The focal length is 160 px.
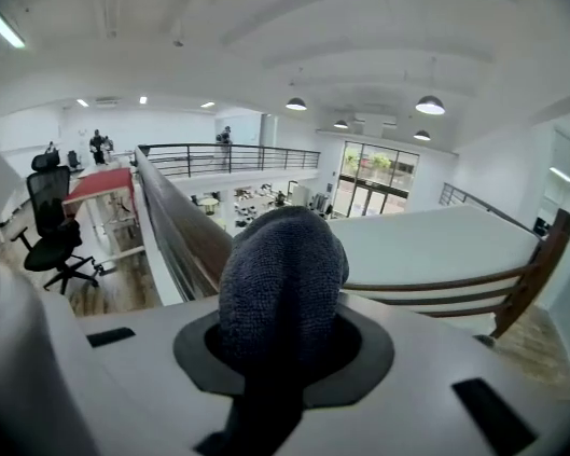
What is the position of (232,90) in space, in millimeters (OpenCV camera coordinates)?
(-1514, -3768, 3454)

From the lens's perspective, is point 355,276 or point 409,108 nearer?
point 355,276

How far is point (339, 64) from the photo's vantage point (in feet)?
8.189

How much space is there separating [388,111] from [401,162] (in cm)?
236.9

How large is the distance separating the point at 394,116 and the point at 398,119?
1.012ft

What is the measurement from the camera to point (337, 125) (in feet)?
17.404

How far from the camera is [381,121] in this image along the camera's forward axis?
4.202 m

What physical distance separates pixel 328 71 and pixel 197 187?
4485mm

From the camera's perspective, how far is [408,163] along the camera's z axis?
17.245ft

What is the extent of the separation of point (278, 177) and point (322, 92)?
3367mm

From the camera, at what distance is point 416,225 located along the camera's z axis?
3.773ft

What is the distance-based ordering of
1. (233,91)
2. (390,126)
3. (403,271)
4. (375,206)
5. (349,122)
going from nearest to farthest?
(403,271) → (233,91) → (390,126) → (349,122) → (375,206)

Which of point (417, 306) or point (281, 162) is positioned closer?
point (417, 306)

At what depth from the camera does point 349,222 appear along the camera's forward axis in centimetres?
159.2

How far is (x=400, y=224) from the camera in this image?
1.248 metres

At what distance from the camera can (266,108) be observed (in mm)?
4522

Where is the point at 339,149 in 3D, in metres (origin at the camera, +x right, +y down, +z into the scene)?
(2.613, -3.713, 6.883)

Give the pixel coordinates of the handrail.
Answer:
[180,222]

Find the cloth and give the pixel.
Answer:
(278, 284)
